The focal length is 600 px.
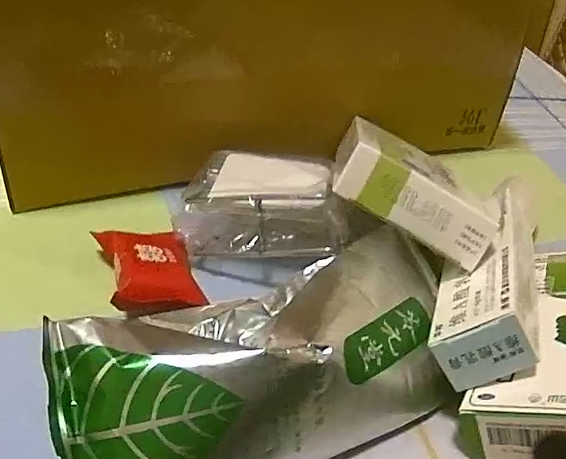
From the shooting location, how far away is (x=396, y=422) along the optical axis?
9.10 inches

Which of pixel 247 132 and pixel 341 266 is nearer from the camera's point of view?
pixel 341 266

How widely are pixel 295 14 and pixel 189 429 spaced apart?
0.697 ft

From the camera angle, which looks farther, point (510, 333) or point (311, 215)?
point (311, 215)

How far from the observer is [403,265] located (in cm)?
26.4

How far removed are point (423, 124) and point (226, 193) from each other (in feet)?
0.565

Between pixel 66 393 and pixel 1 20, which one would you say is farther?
pixel 1 20

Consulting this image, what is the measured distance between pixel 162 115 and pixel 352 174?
0.372ft

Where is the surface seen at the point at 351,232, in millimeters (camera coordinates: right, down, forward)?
(31, 1, 266)

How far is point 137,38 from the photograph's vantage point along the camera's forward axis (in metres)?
0.272

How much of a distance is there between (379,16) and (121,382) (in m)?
0.240

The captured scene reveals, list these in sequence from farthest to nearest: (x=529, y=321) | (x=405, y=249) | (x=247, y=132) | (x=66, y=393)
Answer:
1. (x=247, y=132)
2. (x=405, y=249)
3. (x=529, y=321)
4. (x=66, y=393)

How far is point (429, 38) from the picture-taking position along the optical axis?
34.2cm

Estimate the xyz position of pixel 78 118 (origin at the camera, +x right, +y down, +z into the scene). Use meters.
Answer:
(-0.101, -0.059, 0.288)

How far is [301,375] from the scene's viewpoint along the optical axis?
19.9cm

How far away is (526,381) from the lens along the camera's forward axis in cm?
22.0

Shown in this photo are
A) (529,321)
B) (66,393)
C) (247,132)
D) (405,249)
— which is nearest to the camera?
(66,393)

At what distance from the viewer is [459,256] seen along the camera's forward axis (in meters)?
0.253

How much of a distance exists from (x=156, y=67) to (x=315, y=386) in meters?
0.175

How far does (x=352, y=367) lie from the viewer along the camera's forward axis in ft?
0.690

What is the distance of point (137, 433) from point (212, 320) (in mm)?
53

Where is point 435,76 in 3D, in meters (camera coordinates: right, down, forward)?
(0.099, -0.099, 0.366)

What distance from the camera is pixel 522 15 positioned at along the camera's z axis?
0.357 meters
